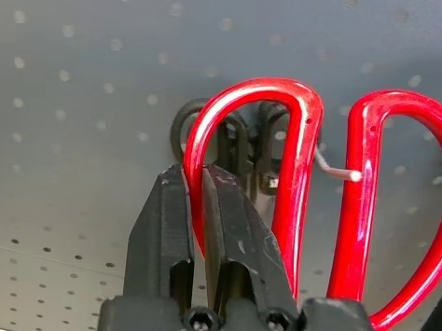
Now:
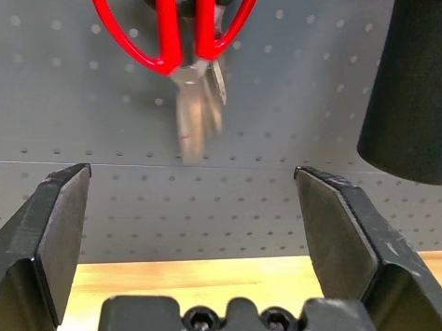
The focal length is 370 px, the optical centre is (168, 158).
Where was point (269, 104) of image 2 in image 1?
[310, 265]
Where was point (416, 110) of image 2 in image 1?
out of view
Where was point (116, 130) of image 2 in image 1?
hidden
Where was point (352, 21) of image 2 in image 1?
[427, 211]
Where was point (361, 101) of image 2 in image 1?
hidden
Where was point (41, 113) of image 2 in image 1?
[68, 224]
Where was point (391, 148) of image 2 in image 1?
out of view
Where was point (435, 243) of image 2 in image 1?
out of view
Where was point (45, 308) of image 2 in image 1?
on the gripper
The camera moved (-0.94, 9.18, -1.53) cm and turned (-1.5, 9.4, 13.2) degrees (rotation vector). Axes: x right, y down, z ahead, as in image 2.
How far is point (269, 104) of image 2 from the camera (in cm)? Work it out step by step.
Match in image 1: (310, 265)
Lens distortion: small
Corrected for the turn = (310, 265) rotated by (1.5, -9.4, -13.2) degrees = (262, 223)
Shift in y = 223 - 104 = 119 px
Pixels from centre = 223 - 158 = 65 px
Depth = (focal length · move down - pixels from centre · move ahead) / shift = (370 · 9.18 - 65 · (-1.53)) / 119 = (3396.6 - (-99.45)) / 119 = 3496.05 / 119 = 29.4 cm
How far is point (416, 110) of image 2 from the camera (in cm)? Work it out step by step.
Match in image 1: out of view, so can't triangulate
Depth by eye ≈ 19.8 cm
